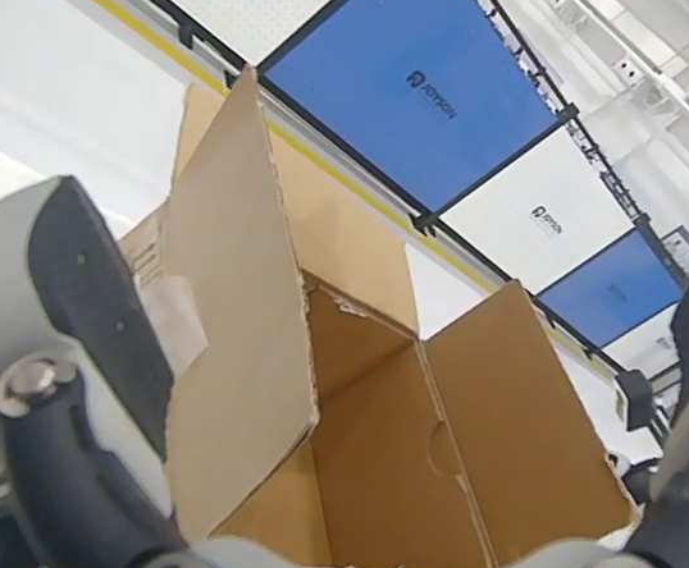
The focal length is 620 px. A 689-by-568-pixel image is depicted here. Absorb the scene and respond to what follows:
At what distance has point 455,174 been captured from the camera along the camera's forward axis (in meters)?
3.54

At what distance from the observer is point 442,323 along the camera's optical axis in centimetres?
319.6

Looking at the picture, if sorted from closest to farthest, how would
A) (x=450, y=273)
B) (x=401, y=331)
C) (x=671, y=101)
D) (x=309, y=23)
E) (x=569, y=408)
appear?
(x=569, y=408) < (x=401, y=331) < (x=309, y=23) < (x=450, y=273) < (x=671, y=101)

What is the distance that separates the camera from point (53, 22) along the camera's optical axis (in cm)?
190.1

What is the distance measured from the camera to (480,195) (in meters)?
3.71

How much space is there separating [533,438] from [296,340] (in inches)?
12.88

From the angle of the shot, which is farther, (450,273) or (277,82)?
(450,273)

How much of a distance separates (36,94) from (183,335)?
1.65m

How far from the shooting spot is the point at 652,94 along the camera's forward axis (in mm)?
6599

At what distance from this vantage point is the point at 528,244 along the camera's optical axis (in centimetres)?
419.3

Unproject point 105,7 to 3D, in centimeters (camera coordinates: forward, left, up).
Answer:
(221.9, 89.9, 103.1)

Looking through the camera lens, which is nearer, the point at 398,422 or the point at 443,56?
the point at 398,422

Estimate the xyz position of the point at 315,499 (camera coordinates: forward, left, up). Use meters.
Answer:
(0.631, 0.026, -0.209)

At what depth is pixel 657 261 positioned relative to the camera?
4.65 metres

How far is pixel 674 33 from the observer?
682.4 centimetres

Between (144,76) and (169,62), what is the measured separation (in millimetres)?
250

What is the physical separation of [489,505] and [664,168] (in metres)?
7.21
